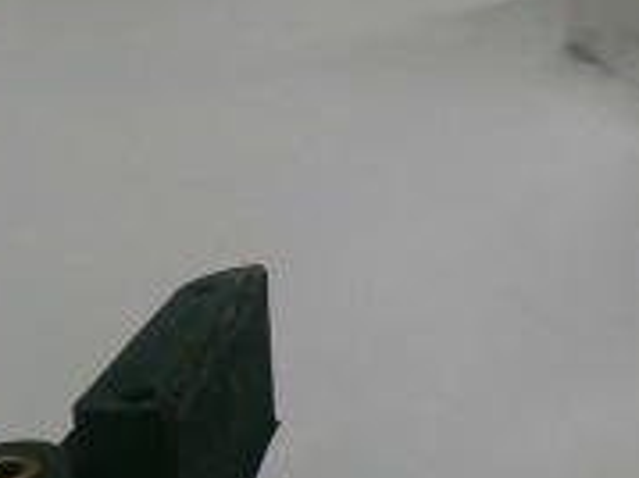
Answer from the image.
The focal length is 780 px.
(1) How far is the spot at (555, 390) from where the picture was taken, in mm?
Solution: 204 mm
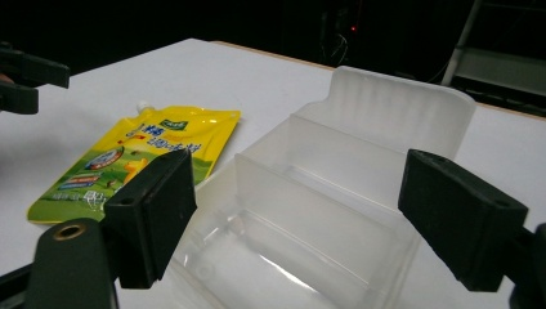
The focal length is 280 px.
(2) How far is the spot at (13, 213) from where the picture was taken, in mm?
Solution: 260 mm
